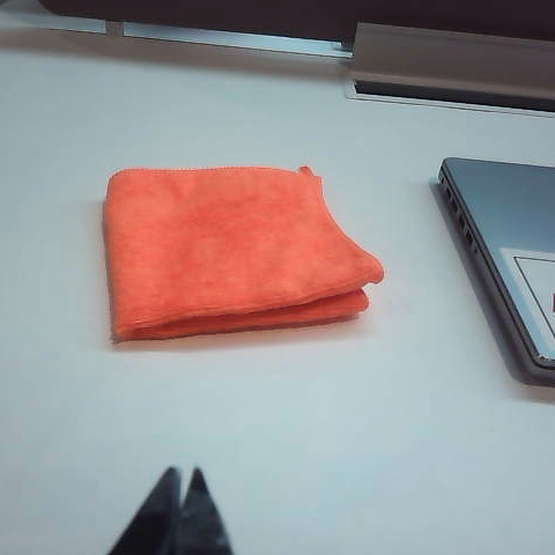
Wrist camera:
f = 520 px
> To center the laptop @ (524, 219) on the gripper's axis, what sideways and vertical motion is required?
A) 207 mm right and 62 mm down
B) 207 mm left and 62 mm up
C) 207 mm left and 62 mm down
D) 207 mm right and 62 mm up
A) 207 mm right and 62 mm down
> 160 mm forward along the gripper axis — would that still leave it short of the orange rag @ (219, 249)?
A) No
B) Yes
B) Yes
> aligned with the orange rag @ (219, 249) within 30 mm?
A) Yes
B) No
B) No
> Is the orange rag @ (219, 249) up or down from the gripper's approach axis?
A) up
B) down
B) down
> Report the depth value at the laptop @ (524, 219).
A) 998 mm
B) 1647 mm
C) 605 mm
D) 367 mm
D) 367 mm
